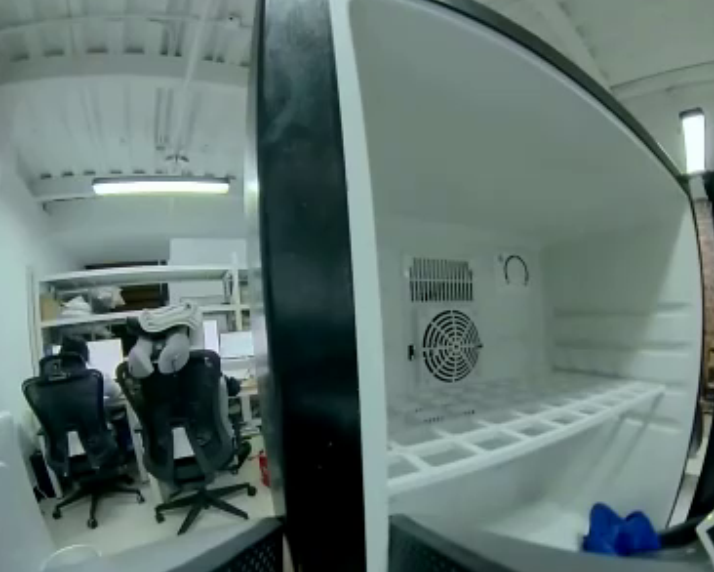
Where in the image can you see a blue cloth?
[619, 531]

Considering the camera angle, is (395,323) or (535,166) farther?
(395,323)

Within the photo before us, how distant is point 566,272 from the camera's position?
36.0 centimetres

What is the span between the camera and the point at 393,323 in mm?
306

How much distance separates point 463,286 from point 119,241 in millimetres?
4087

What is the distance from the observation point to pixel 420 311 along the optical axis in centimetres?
31.6

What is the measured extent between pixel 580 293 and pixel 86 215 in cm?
409.3

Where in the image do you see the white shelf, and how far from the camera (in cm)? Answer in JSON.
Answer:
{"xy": [527, 418], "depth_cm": 17.7}

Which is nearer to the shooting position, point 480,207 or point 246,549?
point 246,549

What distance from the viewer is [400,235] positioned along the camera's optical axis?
0.33 meters

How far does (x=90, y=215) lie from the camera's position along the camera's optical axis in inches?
106.14

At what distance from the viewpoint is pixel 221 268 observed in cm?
297.5

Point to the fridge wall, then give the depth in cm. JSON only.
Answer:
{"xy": [299, 332], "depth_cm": 7.2}

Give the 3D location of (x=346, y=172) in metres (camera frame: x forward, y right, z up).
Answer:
(0.080, -0.003, 0.030)

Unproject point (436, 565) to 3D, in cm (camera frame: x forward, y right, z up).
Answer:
(5.4, 2.3, -7.0)

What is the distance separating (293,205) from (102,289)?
374.8 centimetres

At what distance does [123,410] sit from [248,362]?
1.11 m

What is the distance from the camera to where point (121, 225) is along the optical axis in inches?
117.63

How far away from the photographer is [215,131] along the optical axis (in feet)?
7.88

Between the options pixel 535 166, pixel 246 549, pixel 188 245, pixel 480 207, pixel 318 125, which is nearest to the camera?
pixel 246 549
